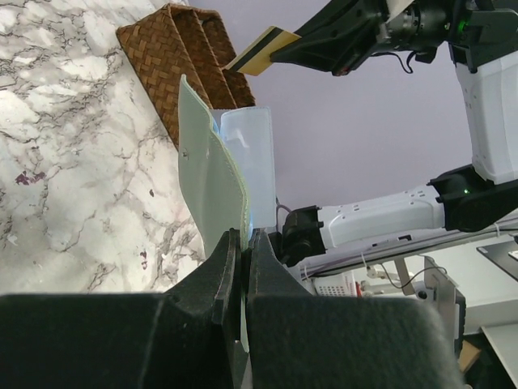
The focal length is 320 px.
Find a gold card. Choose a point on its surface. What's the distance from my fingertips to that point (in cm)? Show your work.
Where the fingertips would meet: at (247, 238), depth ≈ 14.9 cm
Gold card: at (262, 49), depth ≈ 37.2 cm
Ahead = object depth - fingertip depth = 37.2 - 14.9 = 22.3 cm
Right of the fingertips ≈ 0.8 cm
Down from the fingertips ≈ -19.4 cm
Total distance = sqrt(ahead^2 + right^2 + down^2) = sqrt(22.3^2 + 0.8^2 + (-19.4)^2) = 29.6 cm
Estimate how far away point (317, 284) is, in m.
1.016
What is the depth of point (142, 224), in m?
0.348
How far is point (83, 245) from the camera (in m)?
0.270
